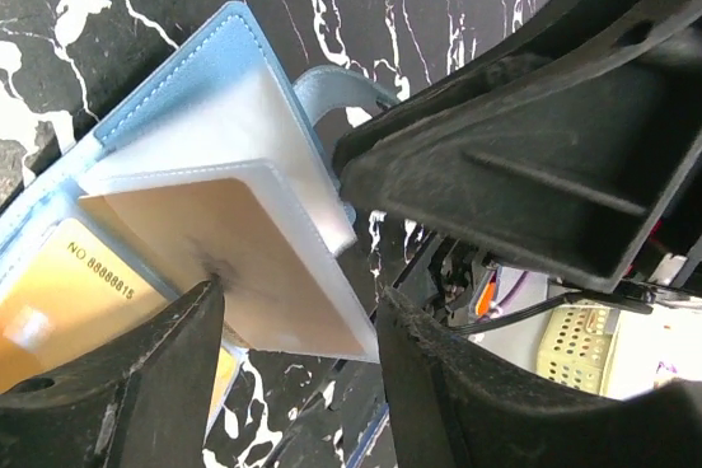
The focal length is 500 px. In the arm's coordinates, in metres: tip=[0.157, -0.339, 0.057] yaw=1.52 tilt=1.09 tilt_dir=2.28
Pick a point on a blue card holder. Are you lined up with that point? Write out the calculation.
Blue card holder: pixel (229, 46)
Where the gripper would land if lowered straight down: (297, 298)
Gap right in the image ~ -0.003 m
Gap up in the image ~ 0.073 m
Image right, in the arm's axes = (cos(yaw), sin(yaw)) = (cos(1.52), sin(1.52)) = (0.051, 0.999)
Image up, in the arm's axes = (-sin(yaw), cos(yaw)) = (-0.999, 0.051)
Move = gap right * image right + gap up * image up = -0.003 * (0.051, 0.999) + 0.073 * (-0.999, 0.051) = (-0.073, 0.001) m
New position = tip + move = (0.157, -0.339) + (-0.073, 0.001) = (0.084, -0.338) m
Length of the move = sqrt((-0.073)**2 + 0.001**2) = 0.073 m
Lined up (within 0.02 m)? 0.073 >= 0.02, so no
